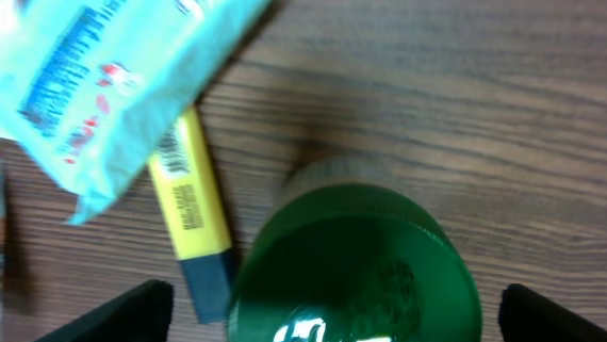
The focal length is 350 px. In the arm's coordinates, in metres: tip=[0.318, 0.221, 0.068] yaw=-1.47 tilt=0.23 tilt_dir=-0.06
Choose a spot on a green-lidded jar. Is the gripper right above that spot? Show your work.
Green-lidded jar: at (356, 295)
Going straight down, the gripper lands at: (337, 300)
Error right in the picture ≈ 0.004 m
Error up in the picture ≈ 0.012 m
Picture right, in the arm's axes = (cos(yaw), sin(yaw)) = (cos(-1.47), sin(-1.47)) = (0.101, -0.995)
Picture up, in the arm's axes = (-sin(yaw), cos(yaw)) = (0.995, 0.101)
Move = error right × picture right + error up × picture up = 0.004 × (0.101, -0.995) + 0.012 × (0.995, 0.101) = (0.012, -0.003) m
Target = tip + move = (0.318, 0.221) + (0.012, -0.003) = (0.330, 0.218) m
Distance to move = √(0.012² + (-0.003)²) = 0.012 m
Lined up (within 0.02 m)? 0.012 < 0.02, so yes
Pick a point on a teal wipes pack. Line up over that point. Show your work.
Teal wipes pack: at (117, 48)
Going straight down, the gripper lands at: (337, 300)
Error right in the picture ≈ -0.076 m
Error up in the picture ≈ 0.072 m
Picture right, in the arm's axes = (cos(yaw), sin(yaw)) = (cos(-1.47), sin(-1.47)) = (0.101, -0.995)
Picture up, in the arm's axes = (-sin(yaw), cos(yaw)) = (0.995, 0.101)
Move = error right × picture right + error up × picture up = -0.076 × (0.101, -0.995) + 0.072 × (0.995, 0.101) = (0.064, 0.083) m
Target = tip + move = (0.318, 0.221) + (0.064, 0.083) = (0.382, 0.304) m
Distance to move = √(0.064² + 0.083²) = 0.105 m
Lined up to begin with (within 0.02 m)? 0.105 ≥ 0.02, so no
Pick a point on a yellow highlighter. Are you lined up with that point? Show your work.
Yellow highlighter: at (181, 169)
Going straight down, the gripper lands at: (337, 300)
Error right in the picture ≈ -0.065 m
Error up in the picture ≈ 0.025 m
Picture right, in the arm's axes = (cos(yaw), sin(yaw)) = (cos(-1.47), sin(-1.47)) = (0.101, -0.995)
Picture up, in the arm's axes = (-sin(yaw), cos(yaw)) = (0.995, 0.101)
Move = error right × picture right + error up × picture up = -0.065 × (0.101, -0.995) + 0.025 × (0.995, 0.101) = (0.018, 0.067) m
Target = tip + move = (0.318, 0.221) + (0.018, 0.067) = (0.336, 0.288) m
Distance to move = √(0.018² + 0.067²) = 0.069 m
Lined up (within 0.02 m)? 0.069 ≥ 0.02, so no
